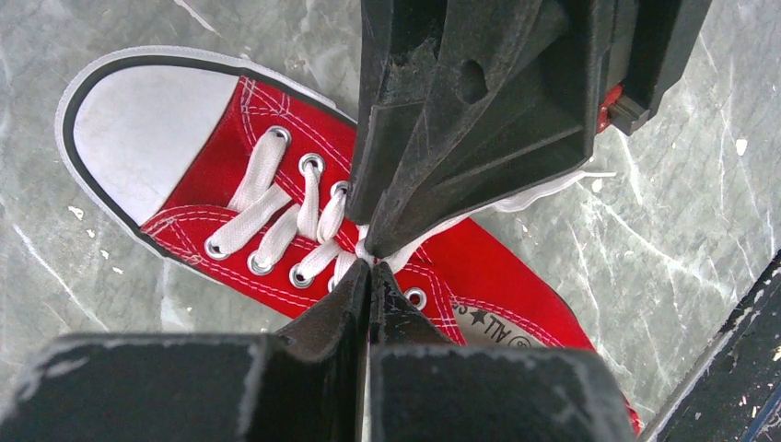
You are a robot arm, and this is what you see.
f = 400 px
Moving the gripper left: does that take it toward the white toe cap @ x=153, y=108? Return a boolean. True
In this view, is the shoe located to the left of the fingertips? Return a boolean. True
